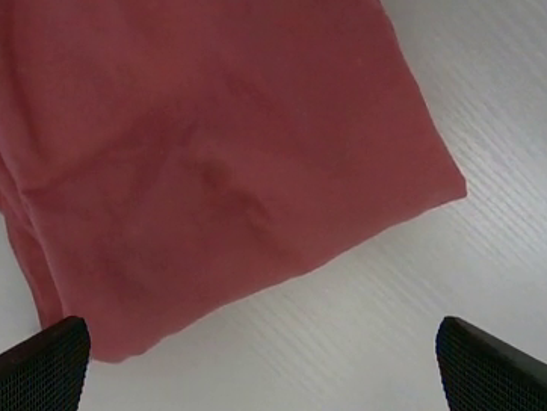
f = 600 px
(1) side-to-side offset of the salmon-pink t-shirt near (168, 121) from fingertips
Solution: Roughly 40mm left for the salmon-pink t-shirt near (168, 121).
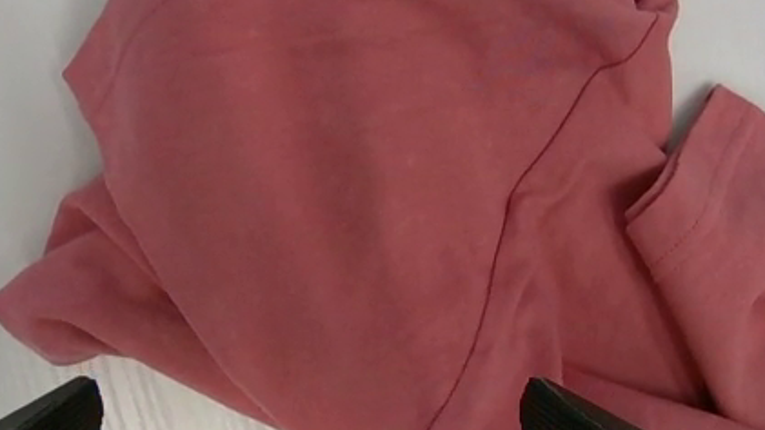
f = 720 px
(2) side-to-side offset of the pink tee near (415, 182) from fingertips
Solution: Roughly 34mm right for the pink tee near (415, 182).
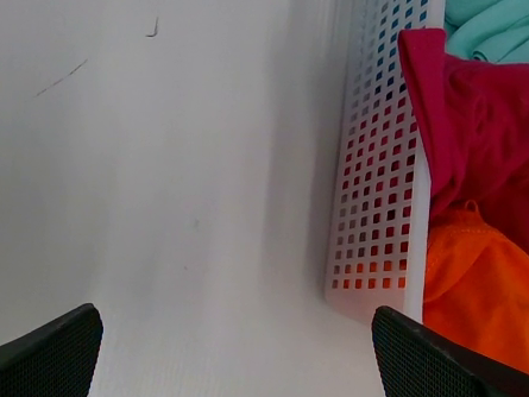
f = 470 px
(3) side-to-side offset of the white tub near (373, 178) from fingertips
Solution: Roughly 88mm right for the white tub near (373, 178).
